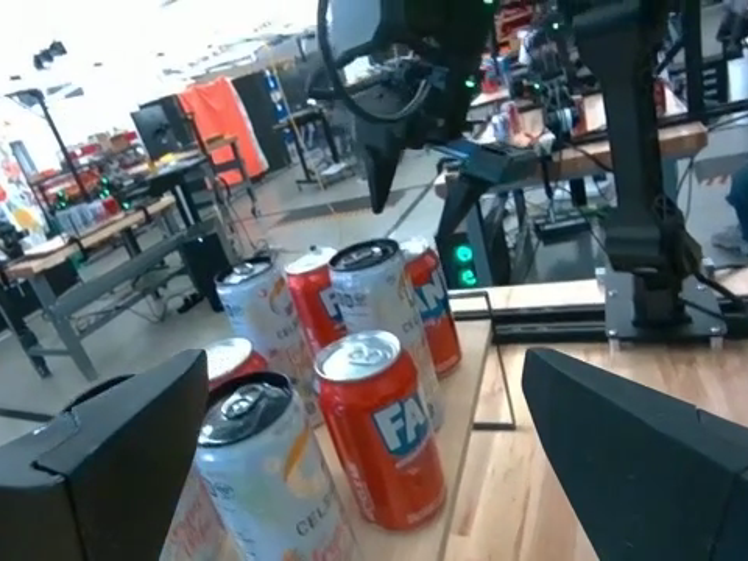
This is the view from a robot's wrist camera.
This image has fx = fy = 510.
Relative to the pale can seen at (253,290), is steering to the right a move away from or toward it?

away from

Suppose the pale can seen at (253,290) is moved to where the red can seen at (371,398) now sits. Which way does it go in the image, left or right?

right

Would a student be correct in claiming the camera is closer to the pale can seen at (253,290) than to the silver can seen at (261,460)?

no

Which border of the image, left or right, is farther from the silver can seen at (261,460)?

right

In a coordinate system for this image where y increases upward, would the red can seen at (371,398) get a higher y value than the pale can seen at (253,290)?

no

